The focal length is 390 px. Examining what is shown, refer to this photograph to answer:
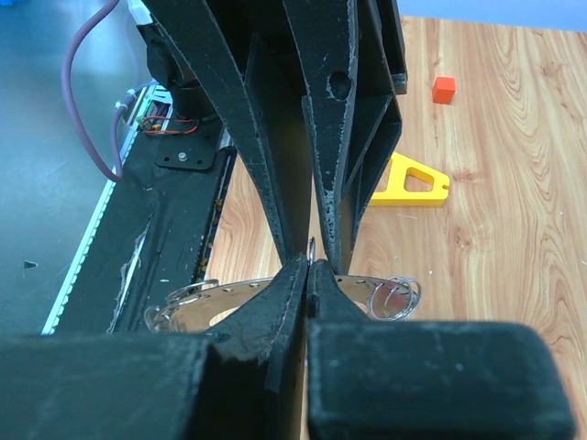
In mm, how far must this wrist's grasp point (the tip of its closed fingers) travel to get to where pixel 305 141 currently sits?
58

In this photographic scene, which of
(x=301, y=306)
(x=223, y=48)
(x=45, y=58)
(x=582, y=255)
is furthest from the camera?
(x=45, y=58)

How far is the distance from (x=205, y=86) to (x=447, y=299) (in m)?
0.34

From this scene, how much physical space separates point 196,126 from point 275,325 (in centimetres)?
46.3

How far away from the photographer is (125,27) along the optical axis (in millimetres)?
623

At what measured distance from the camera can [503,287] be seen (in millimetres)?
398

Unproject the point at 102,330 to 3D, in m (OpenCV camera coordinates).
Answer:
(-0.183, 0.106, 0.393)

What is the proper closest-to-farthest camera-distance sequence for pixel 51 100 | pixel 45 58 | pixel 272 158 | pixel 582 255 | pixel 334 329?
pixel 334 329, pixel 272 158, pixel 582 255, pixel 51 100, pixel 45 58

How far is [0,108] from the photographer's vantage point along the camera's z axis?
0.55 meters

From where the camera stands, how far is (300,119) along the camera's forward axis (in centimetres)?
17.0

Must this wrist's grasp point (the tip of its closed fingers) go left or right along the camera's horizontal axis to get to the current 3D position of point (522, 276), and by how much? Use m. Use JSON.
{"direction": "right", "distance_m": 0.240}

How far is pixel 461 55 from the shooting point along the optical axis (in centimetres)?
58.0

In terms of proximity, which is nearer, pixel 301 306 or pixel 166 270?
pixel 301 306

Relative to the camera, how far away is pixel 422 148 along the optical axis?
19.39 inches

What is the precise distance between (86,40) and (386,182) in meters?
0.50

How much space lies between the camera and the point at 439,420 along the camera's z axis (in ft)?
0.09

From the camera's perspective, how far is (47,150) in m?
0.51

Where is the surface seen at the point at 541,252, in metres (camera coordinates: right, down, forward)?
(0.277, 0.036, 0.416)

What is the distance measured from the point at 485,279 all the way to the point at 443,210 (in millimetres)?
91

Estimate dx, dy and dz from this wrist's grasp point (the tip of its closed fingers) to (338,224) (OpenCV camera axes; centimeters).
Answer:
(1.1, -1.6, 0.2)

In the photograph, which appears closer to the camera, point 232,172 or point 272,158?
point 272,158

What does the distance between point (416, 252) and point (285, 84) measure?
312 millimetres

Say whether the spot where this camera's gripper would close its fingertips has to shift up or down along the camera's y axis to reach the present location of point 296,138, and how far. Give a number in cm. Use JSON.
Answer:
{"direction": "up", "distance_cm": 5.1}

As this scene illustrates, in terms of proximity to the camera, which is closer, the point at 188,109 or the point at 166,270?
the point at 166,270

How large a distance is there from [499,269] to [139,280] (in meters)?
0.38

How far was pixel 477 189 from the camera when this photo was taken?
46.0 centimetres

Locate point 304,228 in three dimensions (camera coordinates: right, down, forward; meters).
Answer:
(0.005, 0.004, 0.174)
